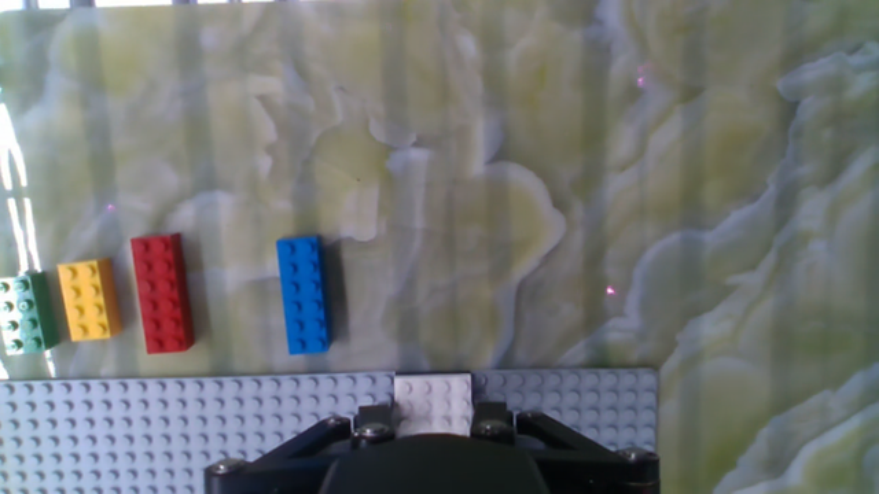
In a vertically flipped version of this photo, is the blue block at [300, 255] on the right or left? -> Left.
If the gripper were lined up over the red block at [160, 269] but meant to reach the blue block at [300, 255], which way should it shift in the image, left or right? -> Right.
